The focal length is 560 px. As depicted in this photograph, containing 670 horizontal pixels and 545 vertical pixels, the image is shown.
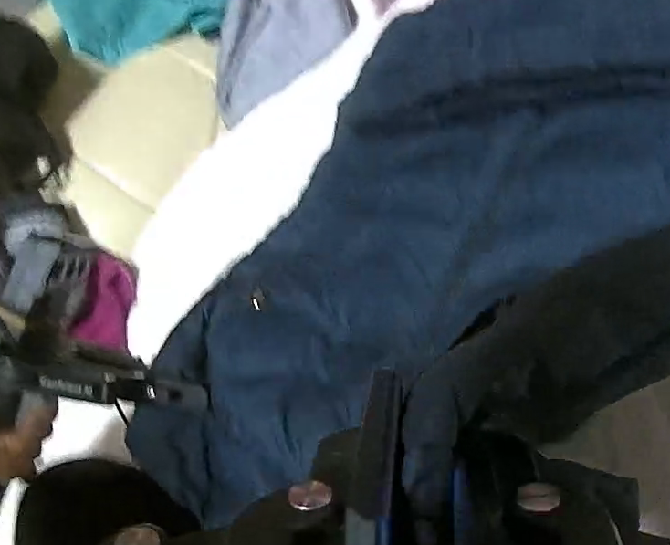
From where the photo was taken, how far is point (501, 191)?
27.7cm

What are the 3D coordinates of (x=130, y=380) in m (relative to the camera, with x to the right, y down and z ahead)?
(-0.142, 0.075, 0.367)

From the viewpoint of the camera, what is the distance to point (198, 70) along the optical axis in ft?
3.136

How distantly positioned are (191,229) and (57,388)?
0.373m

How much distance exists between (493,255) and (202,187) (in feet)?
1.889

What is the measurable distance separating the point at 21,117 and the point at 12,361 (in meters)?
0.689

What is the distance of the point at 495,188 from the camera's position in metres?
0.280

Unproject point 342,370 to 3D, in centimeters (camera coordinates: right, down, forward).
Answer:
(0.4, 5.3, 30.4)

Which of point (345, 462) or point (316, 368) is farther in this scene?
point (316, 368)

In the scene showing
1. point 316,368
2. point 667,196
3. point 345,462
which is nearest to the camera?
point 345,462

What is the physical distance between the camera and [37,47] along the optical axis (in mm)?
883

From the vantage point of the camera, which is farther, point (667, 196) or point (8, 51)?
point (8, 51)

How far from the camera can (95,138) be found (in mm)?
892

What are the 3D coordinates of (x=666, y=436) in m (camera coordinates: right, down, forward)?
(0.118, 0.062, 0.172)

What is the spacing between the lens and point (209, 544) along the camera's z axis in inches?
3.09

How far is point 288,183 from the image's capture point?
21.02 inches

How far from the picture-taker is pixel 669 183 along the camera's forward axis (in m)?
0.205

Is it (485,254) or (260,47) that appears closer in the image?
(485,254)

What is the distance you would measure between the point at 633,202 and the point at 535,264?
5.2cm

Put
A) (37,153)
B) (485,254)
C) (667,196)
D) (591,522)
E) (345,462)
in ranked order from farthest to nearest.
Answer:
1. (37,153)
2. (485,254)
3. (667,196)
4. (345,462)
5. (591,522)

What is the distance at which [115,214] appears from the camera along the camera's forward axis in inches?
34.29

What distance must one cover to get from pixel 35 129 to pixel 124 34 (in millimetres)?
281

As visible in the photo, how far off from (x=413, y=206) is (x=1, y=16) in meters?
1.035
